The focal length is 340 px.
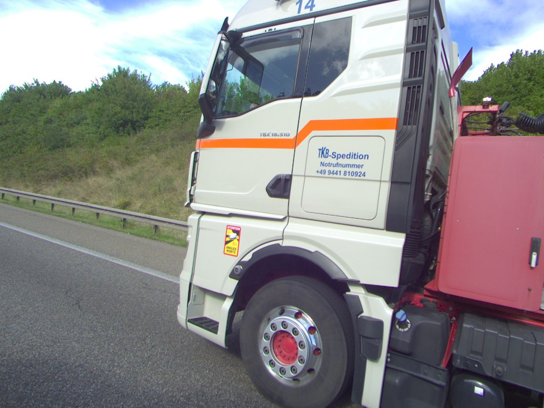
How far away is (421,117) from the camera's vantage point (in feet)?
7.01

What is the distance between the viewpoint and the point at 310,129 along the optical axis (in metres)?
2.60

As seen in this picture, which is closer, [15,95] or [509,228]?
[509,228]

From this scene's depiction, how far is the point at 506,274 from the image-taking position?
2051 mm

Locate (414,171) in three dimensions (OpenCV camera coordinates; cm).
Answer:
(94, -21, 215)

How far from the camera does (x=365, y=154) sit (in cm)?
235

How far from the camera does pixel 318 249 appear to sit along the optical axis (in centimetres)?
245

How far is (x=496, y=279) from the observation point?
6.82ft

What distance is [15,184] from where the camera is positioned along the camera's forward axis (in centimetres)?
2750

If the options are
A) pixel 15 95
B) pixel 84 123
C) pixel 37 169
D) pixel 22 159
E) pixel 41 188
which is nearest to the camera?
pixel 41 188

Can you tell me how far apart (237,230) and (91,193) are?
22643 millimetres

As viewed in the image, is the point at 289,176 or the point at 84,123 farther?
the point at 84,123

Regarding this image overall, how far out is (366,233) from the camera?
7.55 feet

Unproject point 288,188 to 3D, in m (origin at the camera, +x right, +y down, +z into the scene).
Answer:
(0.13, -0.12, 2.67)

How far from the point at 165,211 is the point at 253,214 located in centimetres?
1591

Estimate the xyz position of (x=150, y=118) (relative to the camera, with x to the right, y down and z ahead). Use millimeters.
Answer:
(-12870, -8729, 37062)

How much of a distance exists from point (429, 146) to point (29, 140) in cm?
4525

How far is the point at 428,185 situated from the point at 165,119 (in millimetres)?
36120

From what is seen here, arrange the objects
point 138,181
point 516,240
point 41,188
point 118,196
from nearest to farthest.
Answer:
point 516,240
point 118,196
point 138,181
point 41,188

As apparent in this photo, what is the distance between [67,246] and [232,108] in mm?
7441

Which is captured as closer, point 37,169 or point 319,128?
point 319,128

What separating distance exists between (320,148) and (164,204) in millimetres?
16728

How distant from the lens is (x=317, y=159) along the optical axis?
8.30 ft
